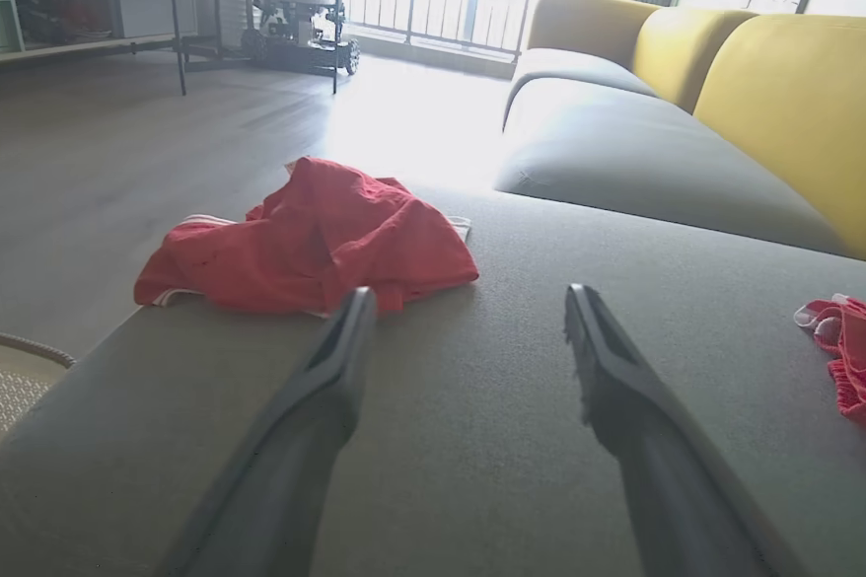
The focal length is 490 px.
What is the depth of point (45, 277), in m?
0.90
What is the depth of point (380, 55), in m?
3.55
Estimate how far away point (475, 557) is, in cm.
21.7
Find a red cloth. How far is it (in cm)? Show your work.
Location: (341, 232)
Endpoints: (303, 158), (306, 311)
Span in the image = sqrt((306 - 303)^2 + (311 - 158)^2) = 153 px
Physical span: about 11.1 cm
Distance from the camera = focal length * physical span / span in the image = 490 * 11.1 / 153 = 35.5 cm
